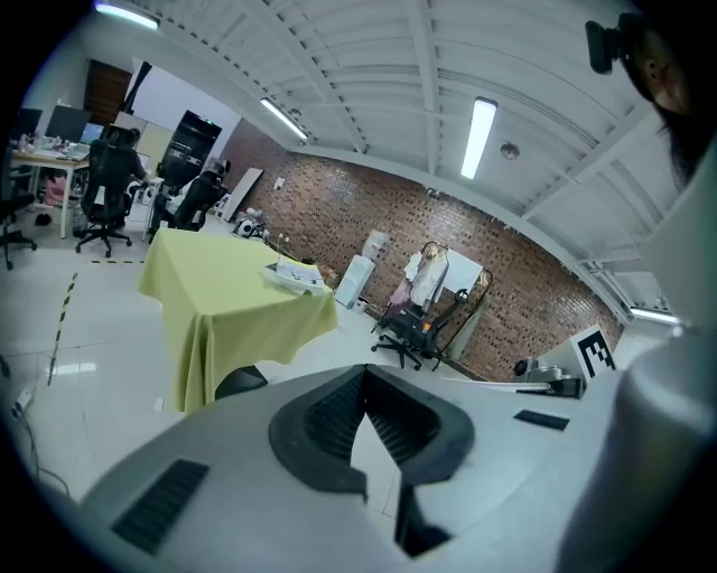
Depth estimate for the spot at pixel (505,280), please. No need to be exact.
It's roughly 223 centimetres from the lens.

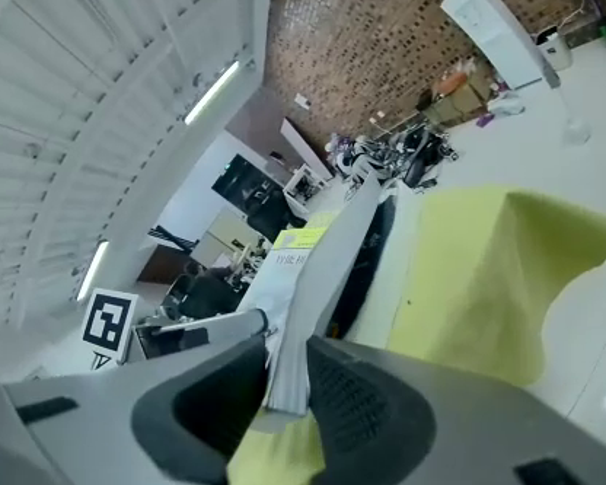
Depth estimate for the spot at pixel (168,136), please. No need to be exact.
It's roughly 318 centimetres from the lens.

